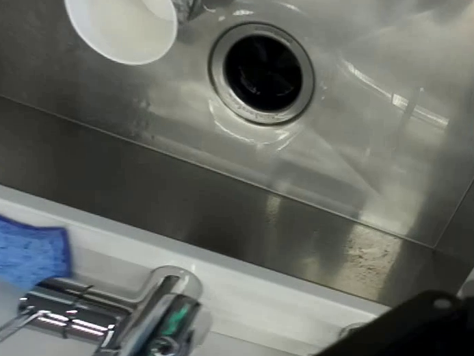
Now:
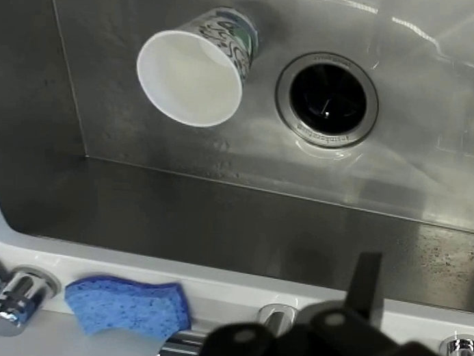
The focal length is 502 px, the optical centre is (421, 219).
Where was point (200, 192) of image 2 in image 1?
[108, 147]
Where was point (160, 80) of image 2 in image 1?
[88, 5]
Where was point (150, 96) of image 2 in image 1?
[73, 21]
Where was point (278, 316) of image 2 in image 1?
[172, 280]
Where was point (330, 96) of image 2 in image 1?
[265, 73]
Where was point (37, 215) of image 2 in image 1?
out of view
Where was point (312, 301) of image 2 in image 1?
[214, 268]
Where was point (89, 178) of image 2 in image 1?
out of view
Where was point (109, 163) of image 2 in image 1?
[7, 100]
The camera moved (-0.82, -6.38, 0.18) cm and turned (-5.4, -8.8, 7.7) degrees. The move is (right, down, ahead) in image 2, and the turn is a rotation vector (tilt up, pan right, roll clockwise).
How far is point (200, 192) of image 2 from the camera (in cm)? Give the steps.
Match in image 1: (108, 147)
Lens distortion: small
With the camera's turn undone = (108, 147) rotated by (5.4, 8.8, -7.7) degrees = (194, 141)
Parallax in y = 141 - 192 = -51 px
Pixels from centre = 141 - 219 = -78 px
Depth = (focal length * move down - pixels from centre * move ahead) / parallax = (502 * (-6.38) - (-78) * 0.18) / (-51) = (-3202.76 - (-14.04)) / (-51) = -3188.72 / (-51) = 62.5 cm
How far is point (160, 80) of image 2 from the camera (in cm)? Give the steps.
Match in image 1: (88, 5)
Lens distortion: small
With the camera's turn undone = (88, 5) rotated by (5.4, 8.8, -7.7) degrees = (153, 9)
Parallax in y = 9 - 80 = -71 px
Pixels from centre = 9 - 219 = -210 px
Depth = (focal length * move down - pixels from centre * move ahead) / parallax = (502 * (-6.38) - (-210) * 0.18) / (-71) = (-3202.76 - (-37.8)) / (-71) = -3164.96 / (-71) = 44.6 cm
